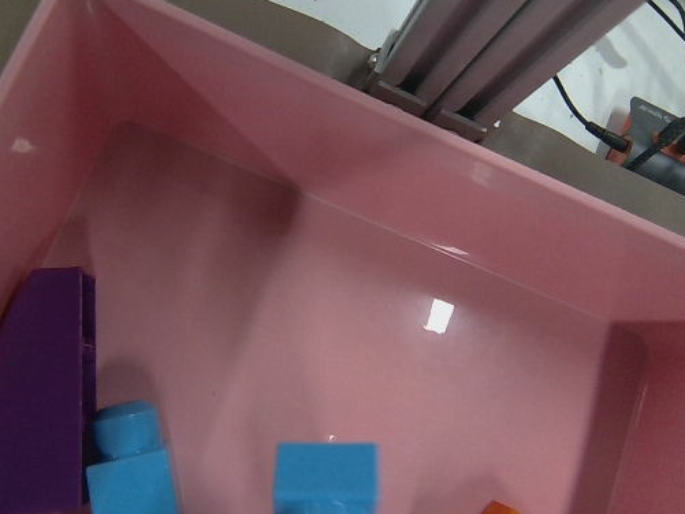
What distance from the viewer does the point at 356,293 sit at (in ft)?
1.030

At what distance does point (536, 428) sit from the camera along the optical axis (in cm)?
32.3

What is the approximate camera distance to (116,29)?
231 mm

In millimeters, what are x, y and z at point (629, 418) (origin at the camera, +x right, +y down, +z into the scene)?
(150, 85, 335)

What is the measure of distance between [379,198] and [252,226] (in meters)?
0.063

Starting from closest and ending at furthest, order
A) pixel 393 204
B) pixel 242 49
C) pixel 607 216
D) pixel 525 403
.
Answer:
pixel 242 49
pixel 607 216
pixel 393 204
pixel 525 403

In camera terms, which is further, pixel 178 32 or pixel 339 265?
pixel 339 265

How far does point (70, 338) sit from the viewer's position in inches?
9.87

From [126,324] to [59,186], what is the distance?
67mm

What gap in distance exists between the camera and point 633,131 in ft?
1.533

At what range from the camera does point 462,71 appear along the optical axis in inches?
11.19

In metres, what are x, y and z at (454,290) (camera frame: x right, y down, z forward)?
(0.057, 0.017, 0.326)

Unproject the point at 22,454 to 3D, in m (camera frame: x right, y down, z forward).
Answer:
(-0.122, 0.075, 0.239)

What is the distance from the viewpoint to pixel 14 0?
0.990ft

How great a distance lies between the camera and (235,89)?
0.804 feet

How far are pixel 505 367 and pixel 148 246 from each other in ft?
0.610

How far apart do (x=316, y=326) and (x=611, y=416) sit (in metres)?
0.163

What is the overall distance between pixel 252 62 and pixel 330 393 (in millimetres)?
157

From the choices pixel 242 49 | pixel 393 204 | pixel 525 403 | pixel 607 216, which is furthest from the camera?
pixel 525 403

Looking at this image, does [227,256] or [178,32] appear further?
[227,256]

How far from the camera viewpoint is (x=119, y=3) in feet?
0.712

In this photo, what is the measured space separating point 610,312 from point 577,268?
5.2cm
